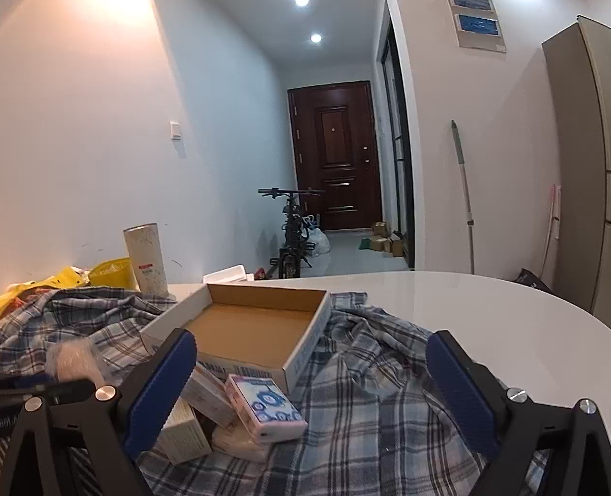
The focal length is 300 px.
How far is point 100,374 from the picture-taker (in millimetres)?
167

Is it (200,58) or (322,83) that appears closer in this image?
(200,58)

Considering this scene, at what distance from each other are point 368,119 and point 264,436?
14.026 feet

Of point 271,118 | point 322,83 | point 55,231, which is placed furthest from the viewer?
point 322,83

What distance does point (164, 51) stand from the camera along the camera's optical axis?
1182 mm

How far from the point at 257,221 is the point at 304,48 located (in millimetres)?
2240

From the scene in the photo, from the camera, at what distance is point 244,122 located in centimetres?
234.5

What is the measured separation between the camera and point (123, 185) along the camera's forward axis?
1024 millimetres

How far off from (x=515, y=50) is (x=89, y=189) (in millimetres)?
2261

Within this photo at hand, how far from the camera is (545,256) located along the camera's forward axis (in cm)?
137.0

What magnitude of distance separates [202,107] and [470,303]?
1815mm

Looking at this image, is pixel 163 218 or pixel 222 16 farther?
pixel 222 16

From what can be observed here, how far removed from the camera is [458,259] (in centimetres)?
151.8

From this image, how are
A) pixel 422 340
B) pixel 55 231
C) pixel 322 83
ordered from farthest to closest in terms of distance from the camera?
pixel 322 83, pixel 55 231, pixel 422 340

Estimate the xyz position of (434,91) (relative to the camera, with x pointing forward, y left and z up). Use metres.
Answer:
(1.315, -0.688, 0.842)

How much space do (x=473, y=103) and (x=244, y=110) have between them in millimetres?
1856

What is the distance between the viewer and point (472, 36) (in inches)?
45.62

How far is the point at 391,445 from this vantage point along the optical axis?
0.673 feet

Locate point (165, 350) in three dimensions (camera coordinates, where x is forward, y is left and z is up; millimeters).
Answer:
(91, 49, -36)

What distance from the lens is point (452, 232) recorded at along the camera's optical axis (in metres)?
1.491

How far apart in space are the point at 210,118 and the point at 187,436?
6.390 ft

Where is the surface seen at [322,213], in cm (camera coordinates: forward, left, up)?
(435.1, -25.5, 50.8)

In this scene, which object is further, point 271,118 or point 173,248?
point 271,118
